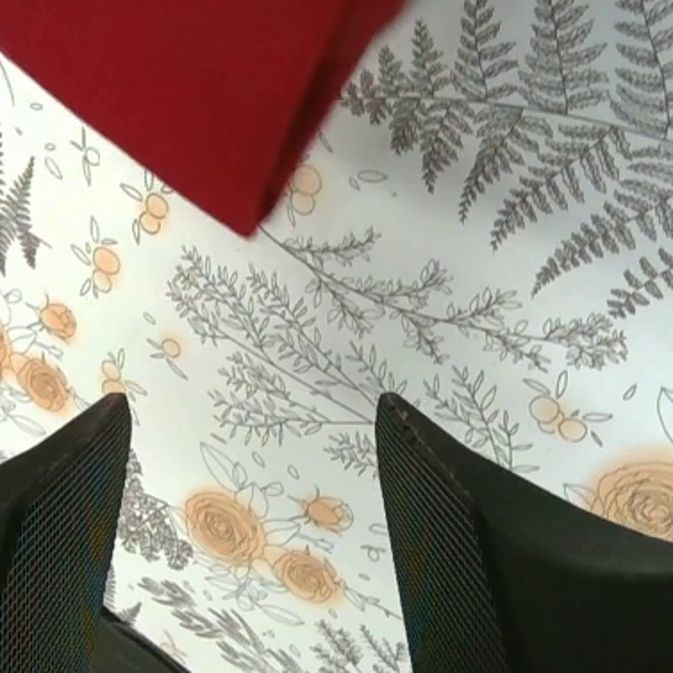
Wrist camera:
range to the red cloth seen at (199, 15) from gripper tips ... 126 millimetres
